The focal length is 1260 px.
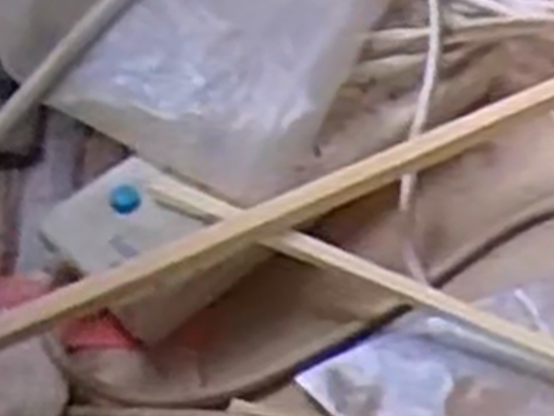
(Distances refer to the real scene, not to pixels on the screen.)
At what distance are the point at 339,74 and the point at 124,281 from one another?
5.45 inches

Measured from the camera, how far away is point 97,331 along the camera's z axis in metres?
0.55

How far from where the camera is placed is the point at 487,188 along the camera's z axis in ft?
1.95

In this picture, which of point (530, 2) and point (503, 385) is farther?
point (530, 2)

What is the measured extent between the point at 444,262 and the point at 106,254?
0.15 m

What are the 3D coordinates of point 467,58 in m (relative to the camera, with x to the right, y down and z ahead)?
(0.093, -0.073, 0.609)

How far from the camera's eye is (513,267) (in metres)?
0.56

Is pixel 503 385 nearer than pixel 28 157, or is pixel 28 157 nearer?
pixel 503 385

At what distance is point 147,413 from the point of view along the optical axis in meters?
0.53

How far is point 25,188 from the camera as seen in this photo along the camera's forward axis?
616 millimetres

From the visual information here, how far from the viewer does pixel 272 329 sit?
1.844ft

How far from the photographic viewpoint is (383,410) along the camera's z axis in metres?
0.52

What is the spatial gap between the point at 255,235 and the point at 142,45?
0.370 feet

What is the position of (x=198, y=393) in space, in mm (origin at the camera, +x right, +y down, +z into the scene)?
(-33, 77, 533)

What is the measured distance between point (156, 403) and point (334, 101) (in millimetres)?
158

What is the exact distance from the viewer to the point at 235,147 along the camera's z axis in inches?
22.07

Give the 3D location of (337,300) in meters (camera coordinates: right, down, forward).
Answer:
(0.027, 0.040, 0.559)

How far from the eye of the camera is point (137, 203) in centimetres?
55.8

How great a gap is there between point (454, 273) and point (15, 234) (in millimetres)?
203

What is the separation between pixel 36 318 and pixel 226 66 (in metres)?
0.14
